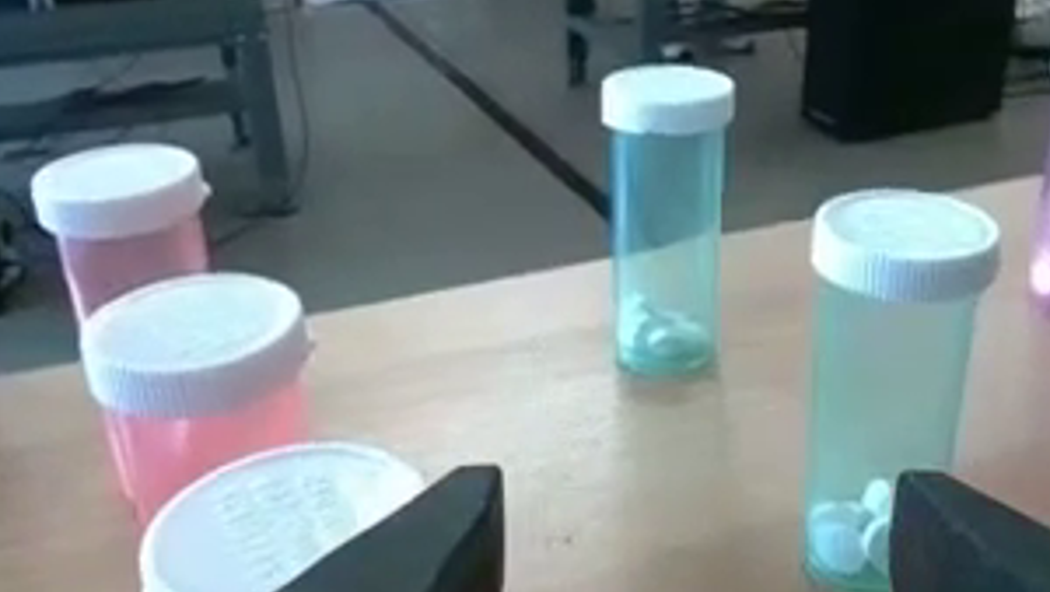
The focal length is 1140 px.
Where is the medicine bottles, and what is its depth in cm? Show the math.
Location: (901, 390)
Edges: (805, 393), (962, 398)
Size in the image = √((962 − 805)² + (398 − 393)²) = 157 px
Real size ≈ 2.4 cm
Distance = focal length × real size ÷ size in the image = 1140 × 2.4 ÷ 157 = 17.4 cm
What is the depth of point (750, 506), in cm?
20.7
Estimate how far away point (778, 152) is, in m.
3.320
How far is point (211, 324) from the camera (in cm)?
13.9
